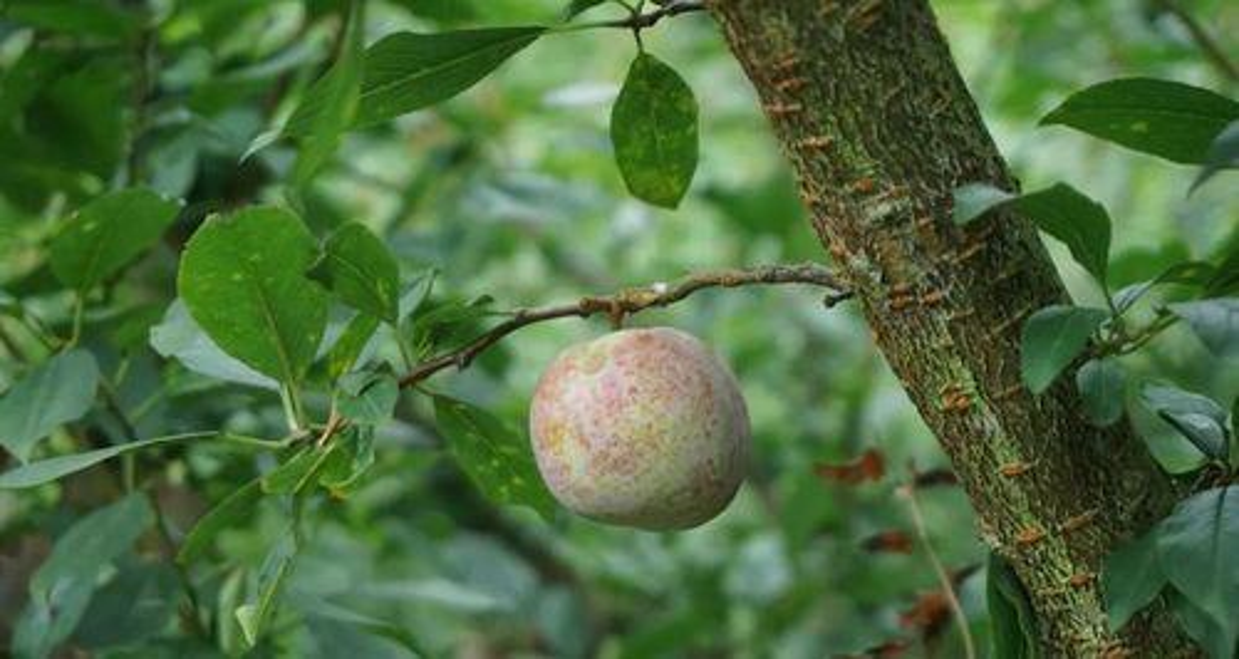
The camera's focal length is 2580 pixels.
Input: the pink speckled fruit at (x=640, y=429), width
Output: 5.2 cm
